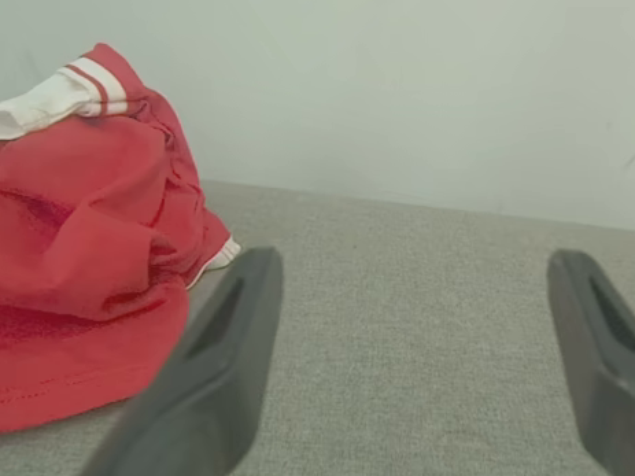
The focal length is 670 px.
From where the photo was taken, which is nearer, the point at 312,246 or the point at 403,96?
the point at 312,246

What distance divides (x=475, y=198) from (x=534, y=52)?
154mm

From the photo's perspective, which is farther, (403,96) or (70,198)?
(403,96)

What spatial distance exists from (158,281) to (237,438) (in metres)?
0.25

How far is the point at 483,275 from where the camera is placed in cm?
38.9

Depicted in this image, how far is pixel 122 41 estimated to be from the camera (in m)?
0.65

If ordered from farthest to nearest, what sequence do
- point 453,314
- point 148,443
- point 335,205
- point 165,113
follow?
point 335,205
point 165,113
point 453,314
point 148,443

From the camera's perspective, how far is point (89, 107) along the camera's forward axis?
370 mm

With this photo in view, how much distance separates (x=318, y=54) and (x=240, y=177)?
150 millimetres

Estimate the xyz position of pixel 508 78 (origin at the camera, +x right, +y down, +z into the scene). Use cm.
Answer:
(18.3, -15.2, 62.1)

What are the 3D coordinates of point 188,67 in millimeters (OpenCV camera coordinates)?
(-120, -162, 654)

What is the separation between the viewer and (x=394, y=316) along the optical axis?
342 millimetres

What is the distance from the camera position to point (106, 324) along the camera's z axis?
0.979 ft

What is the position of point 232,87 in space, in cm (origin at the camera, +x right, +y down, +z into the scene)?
(-7.9, -14.6, 65.6)

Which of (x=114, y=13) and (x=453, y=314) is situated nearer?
(x=453, y=314)

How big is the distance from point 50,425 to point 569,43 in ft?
1.77

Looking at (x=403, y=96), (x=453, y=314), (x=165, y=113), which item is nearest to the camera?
(x=453, y=314)

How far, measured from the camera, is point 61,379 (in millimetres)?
274

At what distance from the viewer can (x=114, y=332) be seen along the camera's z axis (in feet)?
0.97

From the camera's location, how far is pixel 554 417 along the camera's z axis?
0.916ft

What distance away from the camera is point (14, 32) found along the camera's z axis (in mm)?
658

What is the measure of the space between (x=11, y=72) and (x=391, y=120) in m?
0.37

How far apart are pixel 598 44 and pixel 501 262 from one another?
0.31 m
